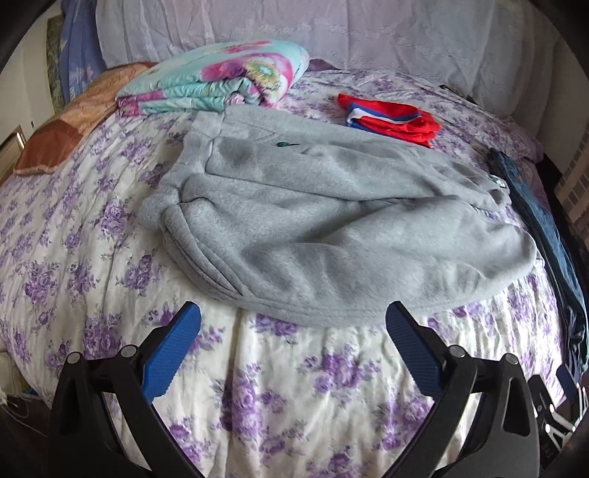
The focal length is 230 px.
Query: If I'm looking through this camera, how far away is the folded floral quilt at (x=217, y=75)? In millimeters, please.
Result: 346mm
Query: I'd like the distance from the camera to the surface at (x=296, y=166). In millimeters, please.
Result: 251mm
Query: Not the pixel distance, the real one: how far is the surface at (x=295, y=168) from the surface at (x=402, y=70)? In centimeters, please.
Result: 66.1cm
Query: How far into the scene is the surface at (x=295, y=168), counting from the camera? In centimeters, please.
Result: 25.0cm
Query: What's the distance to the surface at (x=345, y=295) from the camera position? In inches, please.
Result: 7.2in
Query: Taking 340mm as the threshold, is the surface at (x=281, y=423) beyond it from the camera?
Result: no
